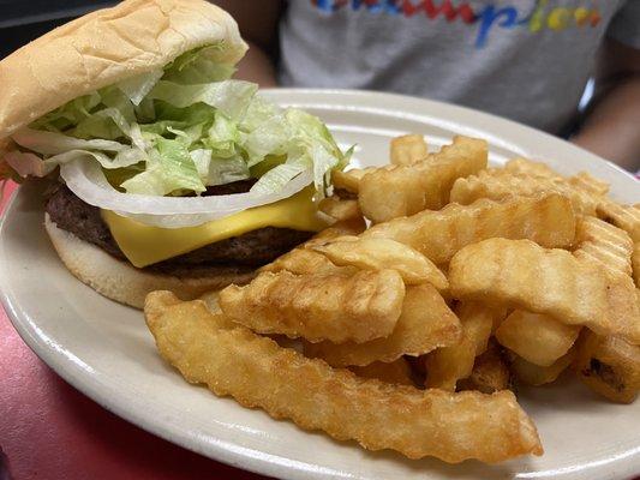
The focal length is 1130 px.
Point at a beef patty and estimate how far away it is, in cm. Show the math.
Pixel: (187, 262)
Edges: (51, 219), (305, 240)
Size in pixels = sqrt((305 - 51)^2 + (240 - 219)^2) = 255 px
Actual size: about 9.5 cm
Depth = focal length * actual size / size in pixels = 1130 * 9.5 / 255 = 42.1 cm
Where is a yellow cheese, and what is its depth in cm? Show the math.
Pixel: (208, 233)
Edges: (117, 243), (316, 211)
Size in pixels = sqrt((316 - 117)^2 + (243 - 211)^2) = 202 px
Actual size: about 7.2 cm
Depth = focal length * actual size / size in pixels = 1130 * 7.2 / 202 = 40.3 cm
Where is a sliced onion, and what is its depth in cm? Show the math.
Pixel: (166, 205)
Edges: (67, 186), (305, 186)
Size in pixels = 305 - 67 = 238 px
Actual size: about 8.5 cm
Depth = focal length * actual size / size in pixels = 1130 * 8.5 / 238 = 40.4 cm
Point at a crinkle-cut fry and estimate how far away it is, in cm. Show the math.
Pixel: (345, 396)
Edges: (157, 342), (539, 454)
Size in pixels = sqrt((539 - 157)^2 + (454 - 342)^2) = 398 px
Actual size: about 11.8 cm
Depth = focal length * actual size / size in pixels = 1130 * 11.8 / 398 = 33.5 cm
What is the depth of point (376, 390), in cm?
33.4
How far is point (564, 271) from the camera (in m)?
0.341
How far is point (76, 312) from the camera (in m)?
0.394
